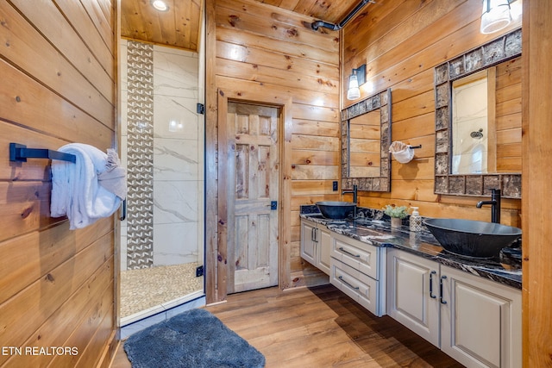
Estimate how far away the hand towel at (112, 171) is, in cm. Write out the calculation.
Edge pixels: (114, 149), (116, 195)
Physical size: about 18.4 cm
Size in the image = sqrt((116 - 114)^2 + (195 - 149)^2) = 46 px
Focal length: about 240 px
Depth = focal length * physical size / size in the image = 240 * 18.4 / 46 = 96.0 cm
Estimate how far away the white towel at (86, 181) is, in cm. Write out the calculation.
Edge pixels: (80, 142), (80, 228)
Physical size: about 30.9 cm
Size in the image = 228 - 142 = 86 px
Depth = focal length * physical size / size in the image = 240 * 30.9 / 86 = 86.2 cm
